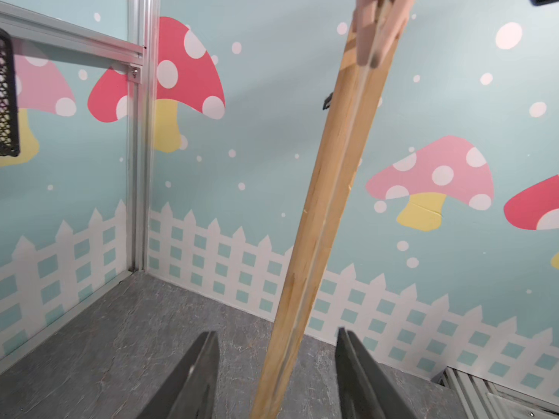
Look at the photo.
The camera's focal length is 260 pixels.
**Question:** What distance is the spot at pixel (83,397) from the camera at?
**Answer:** 35.2 centimetres.

**Question:** Please identify which of the spot at pixel (272,8) and the spot at pixel (195,407) is nearest the camera.
**Answer:** The spot at pixel (195,407).

**Question:** Can you measure the spot at pixel (272,8) to the spot at pixel (346,267)?
**Answer:** 45.9 centimetres.

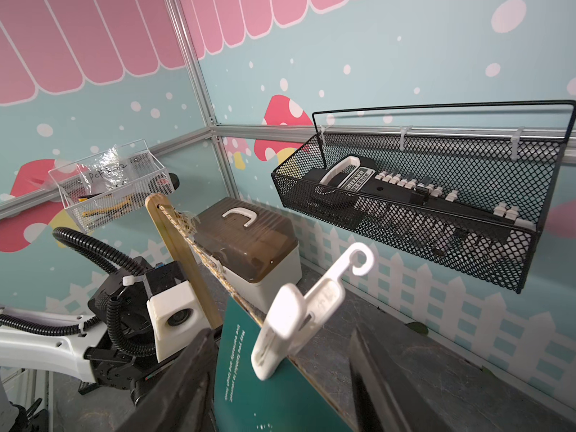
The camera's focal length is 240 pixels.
**Question:** What distance is the spot at pixel (473,264) from the camera at?
**Answer:** 28.6 centimetres.

**Question:** Please identify which of the spot at pixel (561,410) and the spot at pixel (205,366) is nearest the camera.
**Answer:** The spot at pixel (205,366).

**Question:** Can you measure the spot at pixel (521,40) to the spot at pixel (205,366)?
**Answer:** 45.1 centimetres.

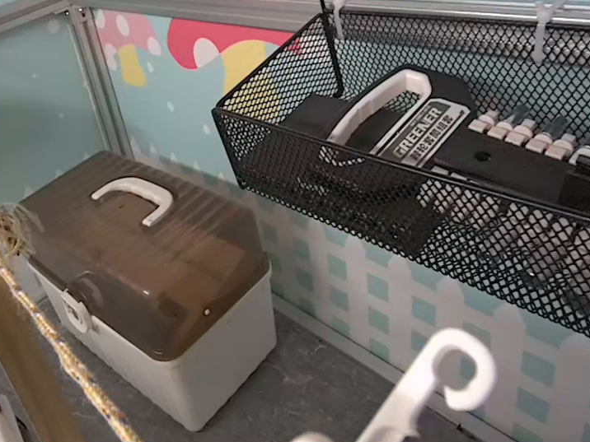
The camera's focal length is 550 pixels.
**Question:** What distance is the spot at pixel (584,127) from the camera at?
**Answer:** 42.0 centimetres.

**Question:** Please identify which of the spot at pixel (352,311) and the spot at pixel (283,2) is nearest the camera.
**Answer:** The spot at pixel (283,2).

**Question:** Can you measure the spot at pixel (582,239) to the spot at pixel (352,311)?
**Answer:** 44.9 centimetres.

